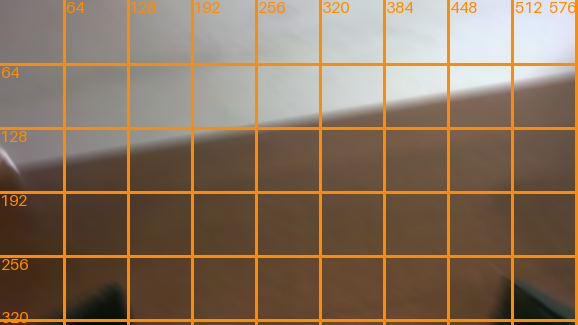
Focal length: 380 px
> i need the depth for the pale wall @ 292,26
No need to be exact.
22 inches
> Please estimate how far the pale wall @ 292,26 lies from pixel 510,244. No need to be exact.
16 inches
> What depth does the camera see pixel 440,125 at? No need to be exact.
20 inches
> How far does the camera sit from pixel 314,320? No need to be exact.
11 inches
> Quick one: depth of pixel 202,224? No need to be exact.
17 inches
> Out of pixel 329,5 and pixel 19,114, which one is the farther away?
pixel 19,114
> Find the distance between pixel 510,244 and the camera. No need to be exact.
12 inches
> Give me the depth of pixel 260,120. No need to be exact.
25 inches
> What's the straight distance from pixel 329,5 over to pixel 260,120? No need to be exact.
8 inches
